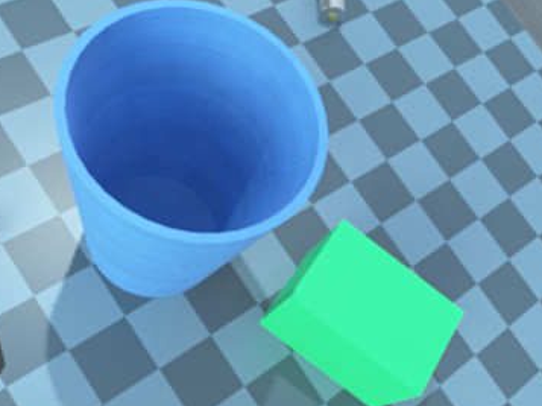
Of the block @ x=363, y=318 and the spot at x=456, y=344, the shallower in depth is the block @ x=363, y=318.
Of the spot at x=144, y=251 and the spot at x=9, y=105, the shallower in depth is the spot at x=144, y=251.
Of the spot at x=371, y=25 and the cup @ x=184, y=140, the shallower in depth is the cup @ x=184, y=140.
